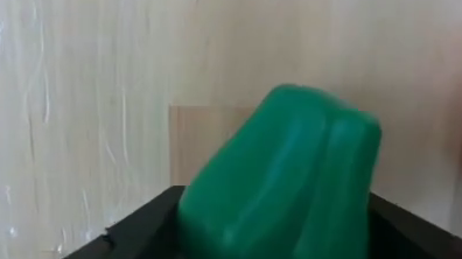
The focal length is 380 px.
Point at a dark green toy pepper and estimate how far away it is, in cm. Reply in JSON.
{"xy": [280, 210], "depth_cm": 8.0}
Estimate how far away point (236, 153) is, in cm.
8.8
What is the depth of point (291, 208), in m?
0.08
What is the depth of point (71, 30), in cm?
11.8
